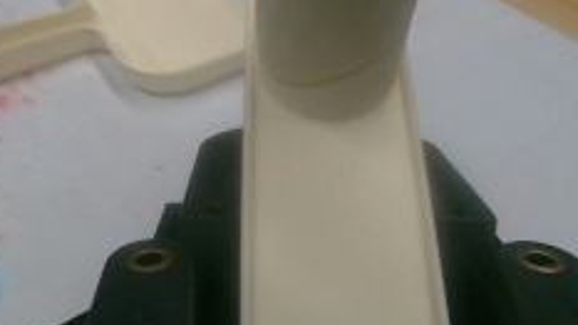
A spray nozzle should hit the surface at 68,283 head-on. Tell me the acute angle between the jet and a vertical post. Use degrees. 0 degrees
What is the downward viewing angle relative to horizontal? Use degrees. 49 degrees
